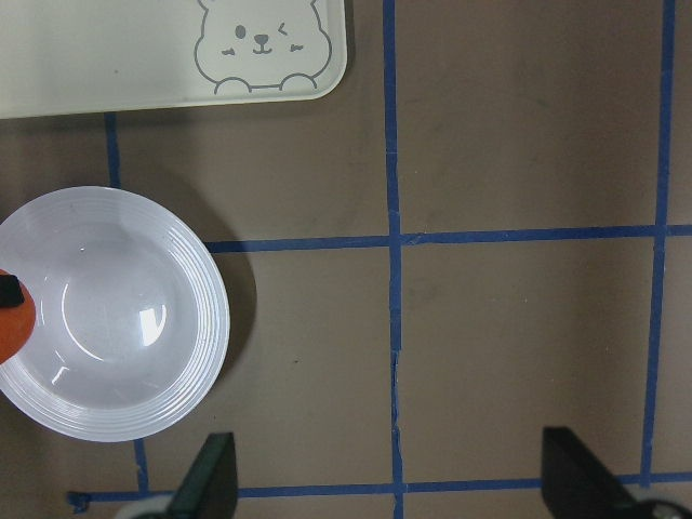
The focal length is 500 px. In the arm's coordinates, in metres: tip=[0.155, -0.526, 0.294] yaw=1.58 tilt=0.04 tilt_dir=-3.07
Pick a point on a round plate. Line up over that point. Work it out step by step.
Round plate: at (123, 354)
Spot straight below the gripper: (363, 298)
Offset right in the picture ≈ -0.220 m
Offset up in the picture ≈ -0.047 m
Picture right, in the arm's axes = (cos(yaw), sin(yaw)) = (cos(1.58), sin(1.58)) = (-0.009, 1.000)
Picture up, in the arm's axes = (-sin(yaw), cos(yaw)) = (-1.000, -0.009)
Move = offset right · picture right + offset up · picture up = -0.220 · (-0.009, 1.000) + (-0.047) · (-1.000, -0.009) = (0.049, -0.220) m
New position = tip + move = (0.155, -0.526) + (0.049, -0.220) = (0.204, -0.746) m
Distance to move = √(0.049² + (-0.220)²) = 0.225 m
Lined up before the move (within 0.02 m)? 0.225 ≥ 0.02, so no
